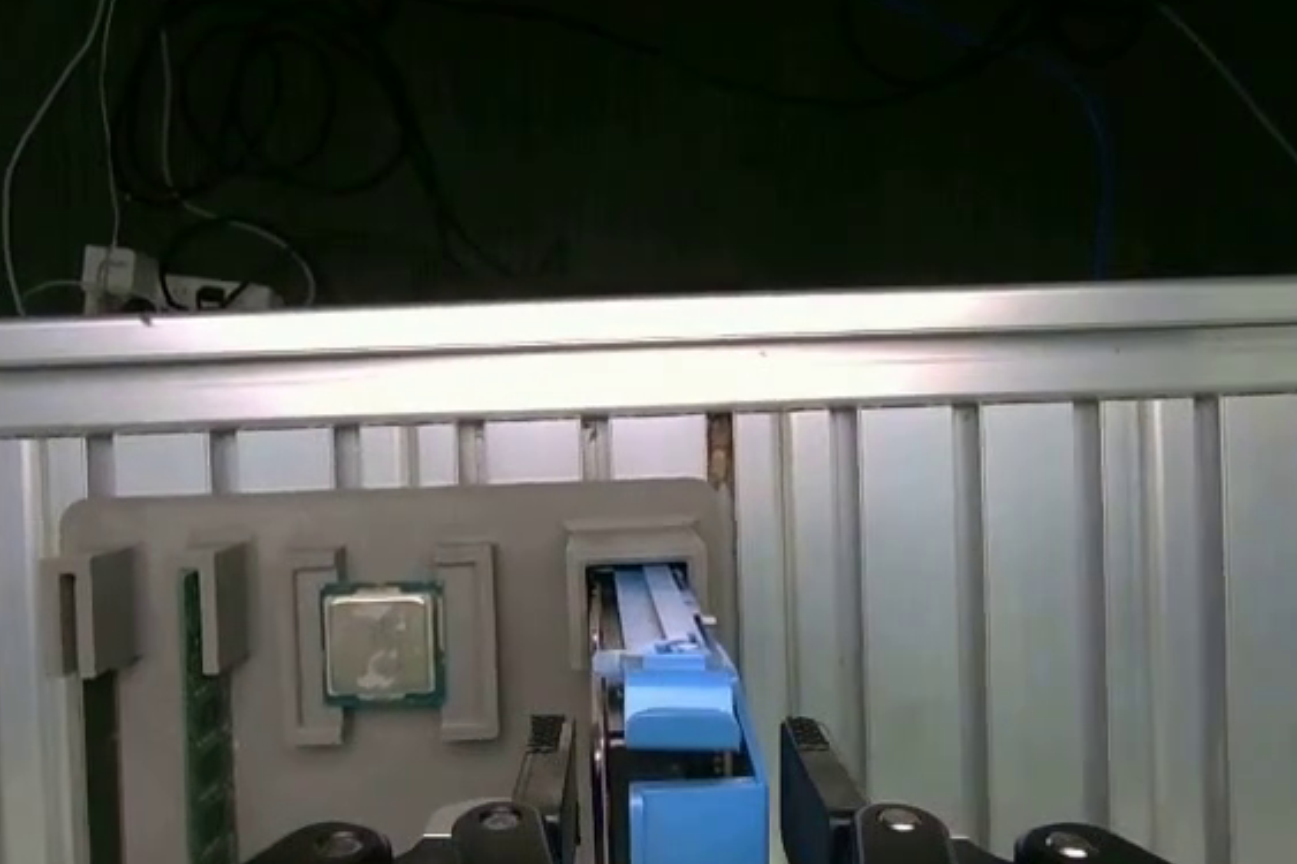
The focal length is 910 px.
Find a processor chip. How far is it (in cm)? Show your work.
Location: (383, 650)
Endpoints: (380, 587), (384, 704)
Apparent size = √((384 - 380)² + (704 - 587)²) = 117 px
True size ≈ 3.6 cm
Depth = focal length · true size / apparent size = 910 · 3.6 / 117 = 28.0 cm
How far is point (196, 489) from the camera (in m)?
0.288
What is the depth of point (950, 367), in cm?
29.4
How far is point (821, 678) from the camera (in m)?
0.293
